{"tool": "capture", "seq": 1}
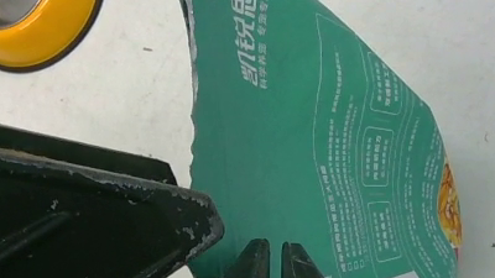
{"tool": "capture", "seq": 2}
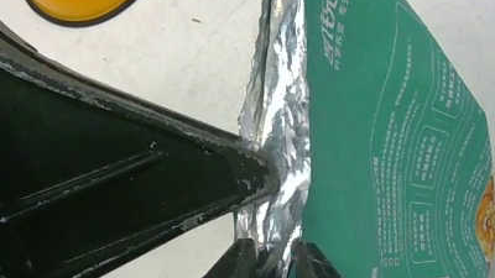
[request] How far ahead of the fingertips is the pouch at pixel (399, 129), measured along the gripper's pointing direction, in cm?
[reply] 7cm more.
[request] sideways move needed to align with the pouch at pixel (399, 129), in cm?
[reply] 5cm right to line up with the pouch at pixel (399, 129).
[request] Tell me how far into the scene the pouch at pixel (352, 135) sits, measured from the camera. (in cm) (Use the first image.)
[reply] Depth: 21cm.
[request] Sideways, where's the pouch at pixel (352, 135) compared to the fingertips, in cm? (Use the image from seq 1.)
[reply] Estimate: 3cm right.
